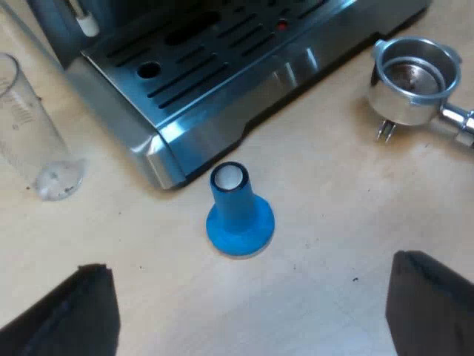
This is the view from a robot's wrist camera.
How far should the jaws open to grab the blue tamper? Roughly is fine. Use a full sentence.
The true width of the blue tamper is 4 centimetres.

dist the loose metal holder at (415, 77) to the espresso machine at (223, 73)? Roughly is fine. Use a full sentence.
In the real scene, the loose metal holder and the espresso machine are separated by 15 centimetres, point to point.

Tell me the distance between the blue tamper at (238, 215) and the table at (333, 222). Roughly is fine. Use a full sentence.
From the blue tamper to the table it is 8 centimetres.

